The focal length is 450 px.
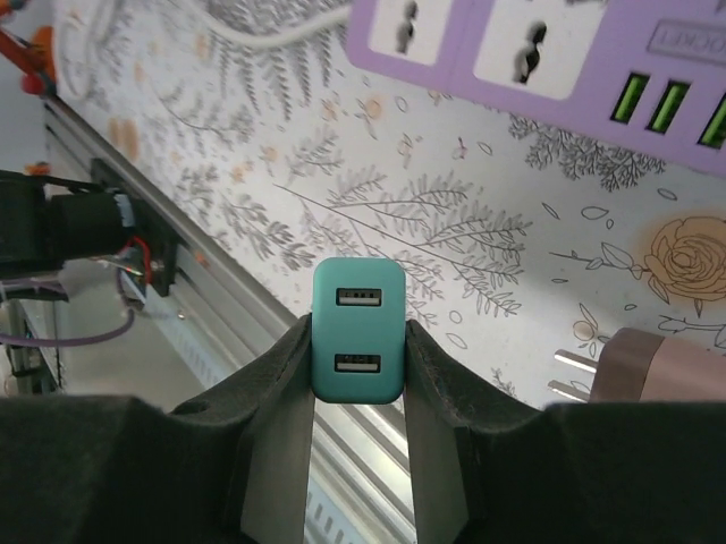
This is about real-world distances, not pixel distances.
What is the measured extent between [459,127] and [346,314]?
10.7 centimetres

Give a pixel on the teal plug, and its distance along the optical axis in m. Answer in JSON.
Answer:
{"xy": [359, 300], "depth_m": 0.121}

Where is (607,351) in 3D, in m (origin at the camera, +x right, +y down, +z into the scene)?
(0.076, 0.026, 0.140)

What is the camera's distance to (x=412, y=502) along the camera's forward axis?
0.209 feet

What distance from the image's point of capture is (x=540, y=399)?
183mm

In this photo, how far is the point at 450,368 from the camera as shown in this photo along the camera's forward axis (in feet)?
0.32

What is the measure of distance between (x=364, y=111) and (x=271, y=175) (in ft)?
0.29

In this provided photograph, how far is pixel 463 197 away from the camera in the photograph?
19.1 centimetres

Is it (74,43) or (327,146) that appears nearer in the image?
(327,146)

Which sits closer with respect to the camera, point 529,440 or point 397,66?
point 529,440

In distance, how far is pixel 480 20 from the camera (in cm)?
14.1

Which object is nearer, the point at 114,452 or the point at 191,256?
the point at 114,452

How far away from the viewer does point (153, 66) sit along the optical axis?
369 mm

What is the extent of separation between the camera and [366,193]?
229 millimetres

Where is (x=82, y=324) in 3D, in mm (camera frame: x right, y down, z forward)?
(-438, 84, 685)

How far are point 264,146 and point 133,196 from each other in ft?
0.72

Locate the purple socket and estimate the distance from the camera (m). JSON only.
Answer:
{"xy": [534, 52], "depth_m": 0.132}

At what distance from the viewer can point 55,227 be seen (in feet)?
1.27

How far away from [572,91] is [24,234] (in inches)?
16.17
